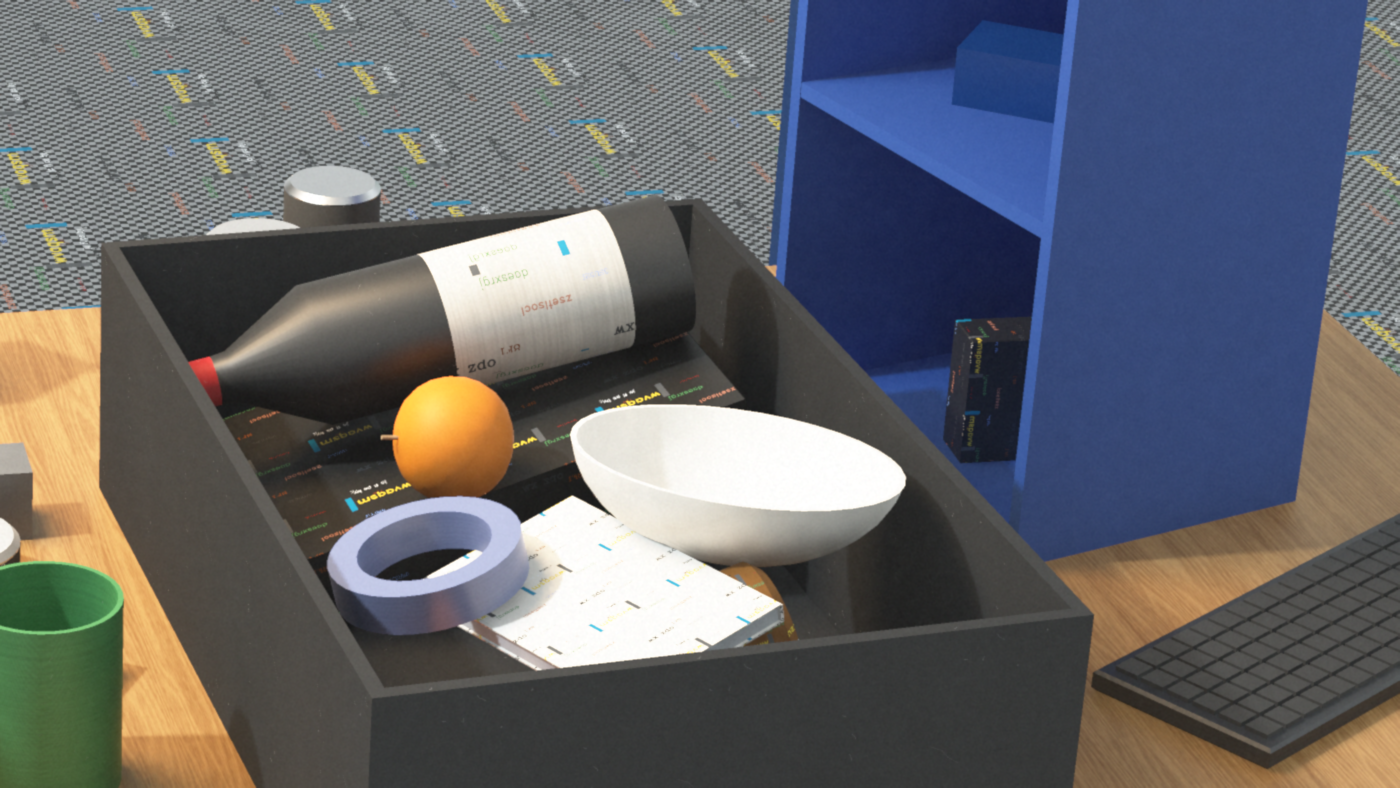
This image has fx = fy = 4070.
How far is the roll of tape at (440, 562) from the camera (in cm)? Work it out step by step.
Physical size ≈ 10.7 cm
Edges: (332, 587), (524, 544)
Size in pixels = √((524 − 332)² + (587 − 544)²) = 197 px
Depth = focal length × physical size ÷ size in pixels = 4070 × 10.7 ÷ 197 = 221.1 cm
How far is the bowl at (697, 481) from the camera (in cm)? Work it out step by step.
Physical size ≈ 17.5 cm
Edges: (577, 463), (888, 511)
Size in pixels = √((888 − 577)² + (511 − 463)²) = 315 px
Depth = focal length × physical size ÷ size in pixels = 4070 × 17.5 ÷ 315 = 226.1 cm
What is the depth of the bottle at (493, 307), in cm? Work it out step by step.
Physical size ≈ 30.5 cm
Edges: (202, 384), (687, 257)
Size in pixels = √((687 − 202)² + (384 − 257)²) = 501 px
Depth = focal length × physical size ÷ size in pixels = 4070 × 30.5 ÷ 501 = 247.8 cm
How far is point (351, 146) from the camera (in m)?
5.755
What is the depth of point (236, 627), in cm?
228.6
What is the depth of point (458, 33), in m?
6.217
